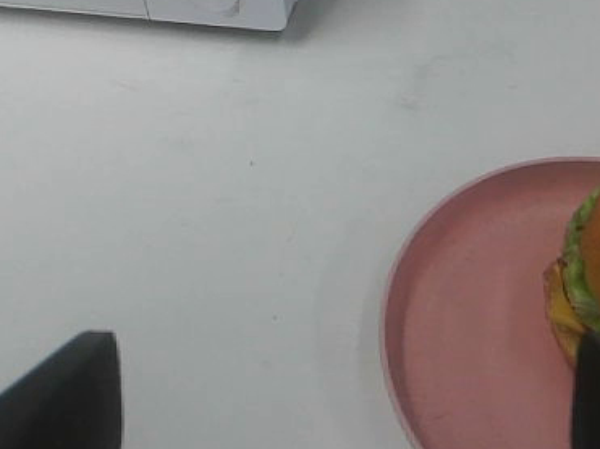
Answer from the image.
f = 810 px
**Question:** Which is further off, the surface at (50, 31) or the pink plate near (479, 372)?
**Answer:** the surface at (50, 31)

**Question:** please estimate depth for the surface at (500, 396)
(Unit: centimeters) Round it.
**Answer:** 37 cm

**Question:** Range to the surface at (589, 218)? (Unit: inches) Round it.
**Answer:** 13 in

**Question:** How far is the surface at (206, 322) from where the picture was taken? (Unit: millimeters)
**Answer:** 406 mm

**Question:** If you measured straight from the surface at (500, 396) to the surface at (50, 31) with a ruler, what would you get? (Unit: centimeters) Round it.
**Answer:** 38 cm

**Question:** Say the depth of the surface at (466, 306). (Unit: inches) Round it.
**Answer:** 16 in

